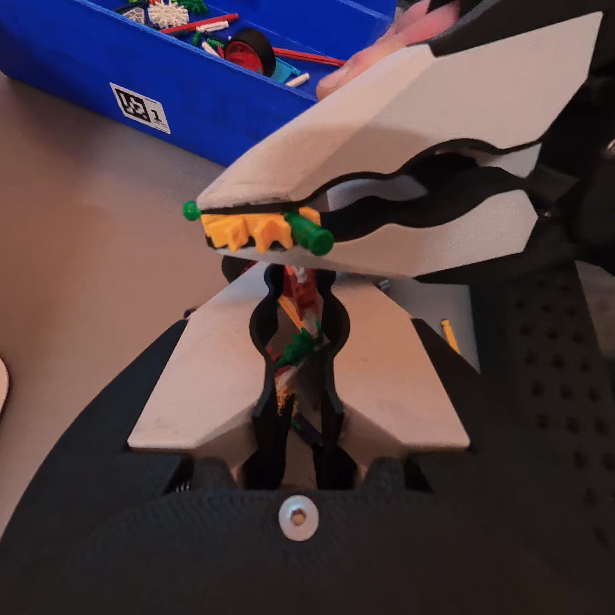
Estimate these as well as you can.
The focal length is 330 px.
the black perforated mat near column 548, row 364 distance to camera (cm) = 24.8
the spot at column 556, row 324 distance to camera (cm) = 26.1
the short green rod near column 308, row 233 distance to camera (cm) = 7.8
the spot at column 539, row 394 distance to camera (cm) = 23.9
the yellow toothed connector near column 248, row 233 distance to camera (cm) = 8.5
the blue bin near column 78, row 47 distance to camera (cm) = 20.2
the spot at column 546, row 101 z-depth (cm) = 8.1
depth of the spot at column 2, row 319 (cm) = 20.6
